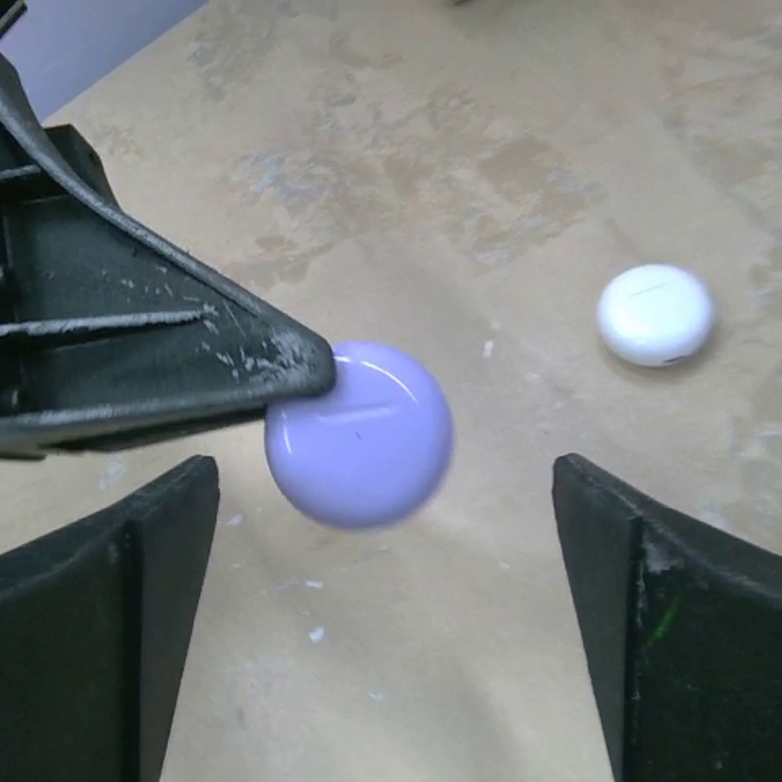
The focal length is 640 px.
depth of the white disc at (657,313)
In meters, please. Answer in JSON.
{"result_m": 0.281}

Before I do anything, I need to know how wide the white disc at (657,313) is. In meters, please. Answer in JSON.
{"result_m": 0.049}

